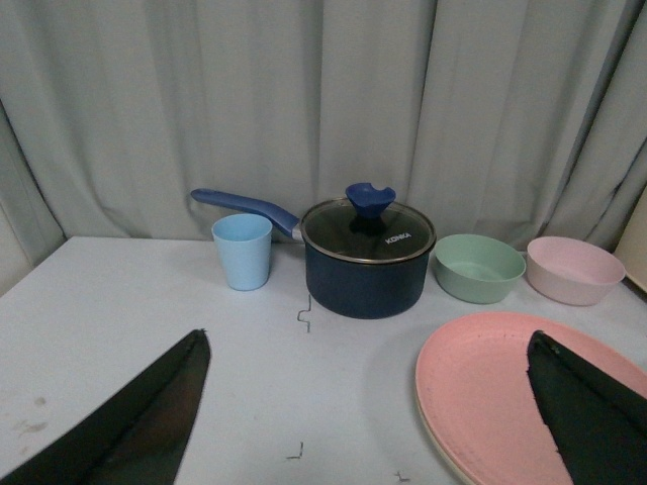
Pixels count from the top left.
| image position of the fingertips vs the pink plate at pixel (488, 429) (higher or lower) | Higher. |
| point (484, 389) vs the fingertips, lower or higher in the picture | Lower. |
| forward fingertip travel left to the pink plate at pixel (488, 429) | 0.15 m. |
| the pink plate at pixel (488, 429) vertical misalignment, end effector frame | Down: 0.25 m. |
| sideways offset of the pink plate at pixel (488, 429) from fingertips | Right: 0.14 m. |
